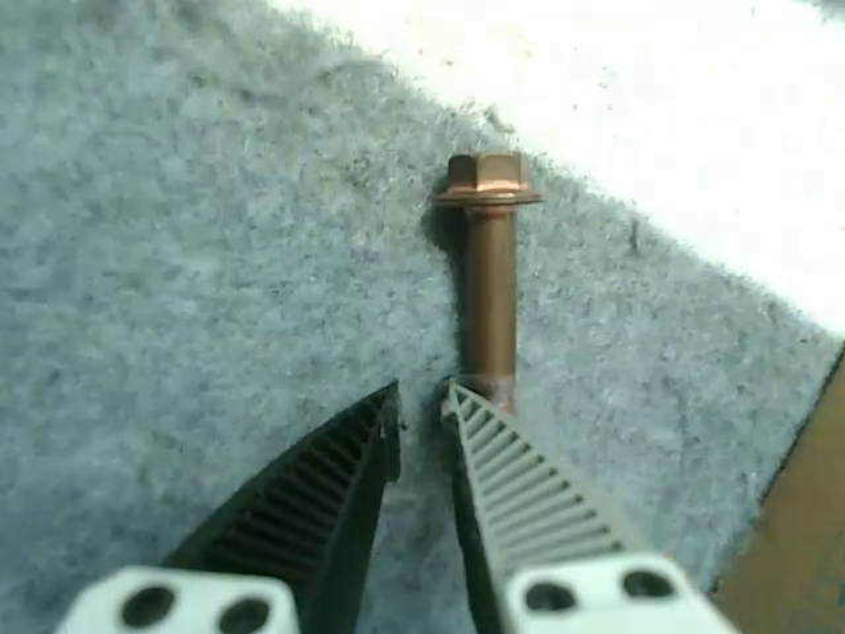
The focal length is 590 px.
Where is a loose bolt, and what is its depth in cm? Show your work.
Position in the image: (489, 278)
Edge pixels: (464, 365), (493, 153)
Size in pixels = √((493 - 464)² + (365 - 153)²) = 214 px
True size ≈ 4.3 cm
Distance from the camera = focal length × true size / size in pixels = 590 × 4.3 / 214 = 11.9 cm
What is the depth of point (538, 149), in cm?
12.7
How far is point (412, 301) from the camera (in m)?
0.119
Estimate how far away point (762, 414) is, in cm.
15.4
